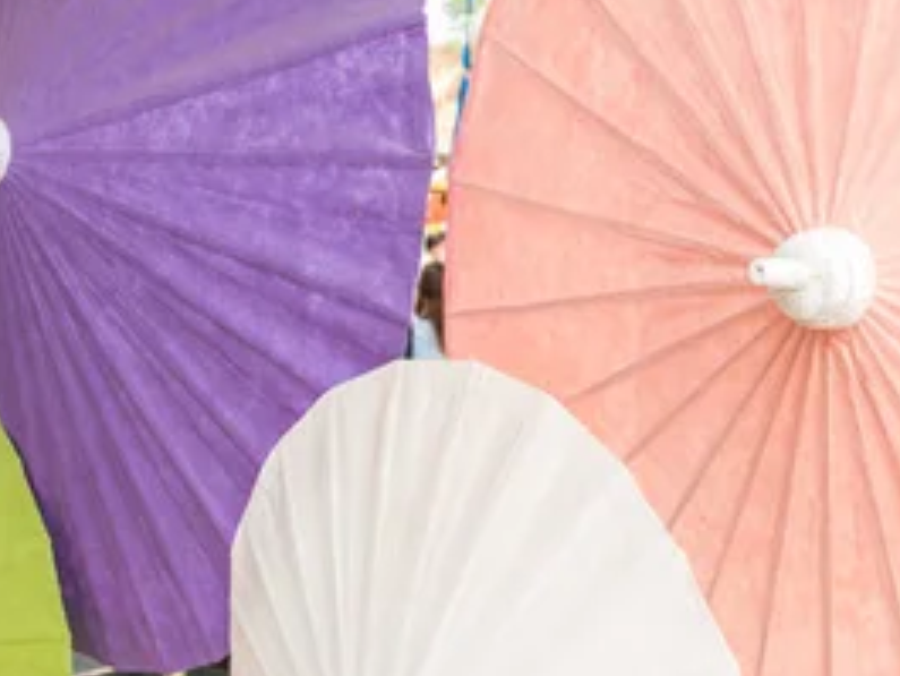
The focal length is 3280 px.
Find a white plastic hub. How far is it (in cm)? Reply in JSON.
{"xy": [820, 276], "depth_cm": 195.6}
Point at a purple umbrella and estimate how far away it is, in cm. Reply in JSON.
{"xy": [168, 164], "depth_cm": 241.4}
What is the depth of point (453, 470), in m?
2.155
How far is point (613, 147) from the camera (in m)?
2.130
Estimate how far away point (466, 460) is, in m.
2.148
